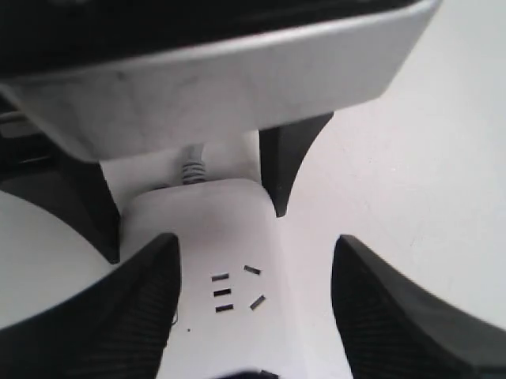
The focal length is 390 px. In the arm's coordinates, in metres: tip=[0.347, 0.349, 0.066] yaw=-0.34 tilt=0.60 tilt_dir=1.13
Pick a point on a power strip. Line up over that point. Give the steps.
Power strip: at (230, 238)
Where the gripper would land: (244, 279)
Error right in the picture ~ -0.007 m
Error up in the picture ~ 0.017 m
Picture right, in the arm's axes = (cos(yaw), sin(yaw)) = (cos(-0.34), sin(-0.34)) = (0.943, -0.333)
Picture up, in the arm's axes = (-sin(yaw), cos(yaw)) = (0.333, 0.943)
Move = error right * picture right + error up * picture up = -0.007 * (0.943, -0.333) + 0.017 * (0.333, 0.943) = (-0.001, 0.018) m
Goal = tip + move = (0.347, 0.349) + (-0.001, 0.018) = (0.346, 0.367) m
Length of the move = sqrt((-0.001)**2 + 0.018**2) = 0.018 m
Already lined up (within 0.02 m)? 0.018 < 0.02, so yes
